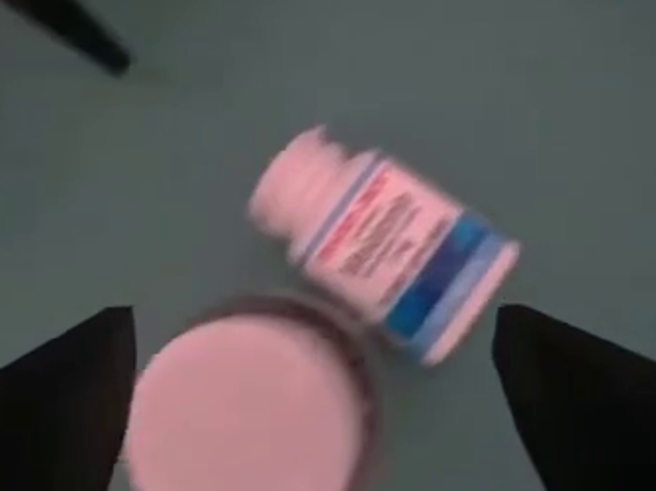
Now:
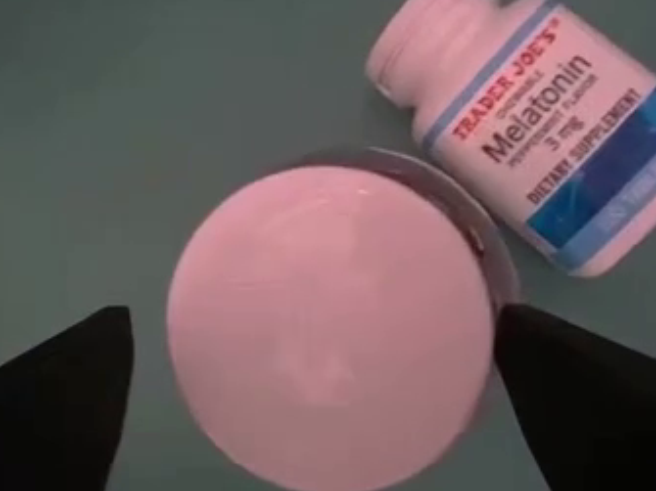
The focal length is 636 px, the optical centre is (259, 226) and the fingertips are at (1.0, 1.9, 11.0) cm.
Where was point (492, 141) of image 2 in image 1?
[348, 262]
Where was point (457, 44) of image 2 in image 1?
[316, 189]
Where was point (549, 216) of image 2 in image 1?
[397, 316]
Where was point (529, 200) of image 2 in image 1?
[381, 305]
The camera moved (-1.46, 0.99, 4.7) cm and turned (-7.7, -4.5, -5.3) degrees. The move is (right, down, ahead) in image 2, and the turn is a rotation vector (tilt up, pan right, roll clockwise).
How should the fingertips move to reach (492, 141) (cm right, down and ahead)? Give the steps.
Match in image 1: (348, 262)
Lens distortion: small
Corrected for the turn = (348, 262) rotated by (7.7, 4.5, 5.3) degrees = (400, 187)
Shift in x = 400 − 492 = -92 px
Pixels from centre = 400 − 259 = 141 px
Depth = (focal length × move right − pixels from centre × move ahead) / shift = (636 × (-1.46) − 141 × 4.7) / (-92) = (-928.56 − 662.7) / (-92) = -1591.26 / (-92) = 17.3 cm
Right of the camera = (x − centre x) × depth / focal length = (492 − 259) × 17.3 / 636 = 6.3 cm
Down from the camera = (y − centre y) × depth / focal length = (141 − 226) × 17.3 / 636 = -2.3 cm
Offset = (right, down, depth) − fingertips = (6.3, -2.3, 17.3) − (1.0, 1.9, 11.0) = (5.3, -4.2, 6.3) cm
Between the fingers? no
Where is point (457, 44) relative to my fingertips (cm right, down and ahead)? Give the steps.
Match in image 1: (316, 189)
Lens distortion: small
Corrected for the turn = (316, 189) rotated by (7.7, 4.5, 5.3) degrees = (376, 109)
Shift in x = 376 − 457 = -81 px
Pixels from centre = 376 − 259 = 117 px
Depth = (focal length × move right − pixels from centre × move ahead) / shift = (636 × (-1.46) − 117 × 4.7) / (-81) = (-928.56 − 549.9) / (-81) = -1478.46 / (-81) = 18.3 cm
Right of the camera = (x − centre x) × depth / focal length = (457 − 259) × 18.3 / 636 = 5.7 cm
Down from the camera = (y − centre y) × depth / focal length = (44 − 226) × 18.3 / 636 = -5.2 cm
Offset = (right, down, depth) − fingertips = (5.7, -5.2, 18.3) − (1.0, 1.9, 11.0) = (4.7, -7.1, 7.3) cm
Between the fingers? no
